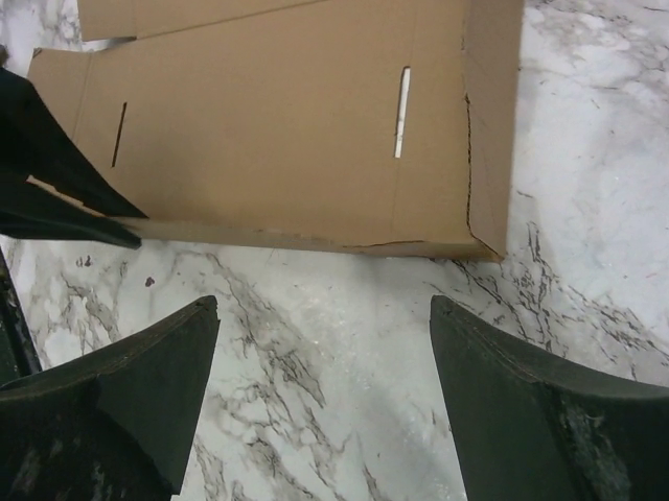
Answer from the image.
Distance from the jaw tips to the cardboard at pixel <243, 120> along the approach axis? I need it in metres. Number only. 0.185
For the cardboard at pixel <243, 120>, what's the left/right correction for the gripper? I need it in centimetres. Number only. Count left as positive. 6.2
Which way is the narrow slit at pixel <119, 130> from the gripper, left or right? left
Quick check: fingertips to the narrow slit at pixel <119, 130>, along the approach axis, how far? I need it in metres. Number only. 0.229
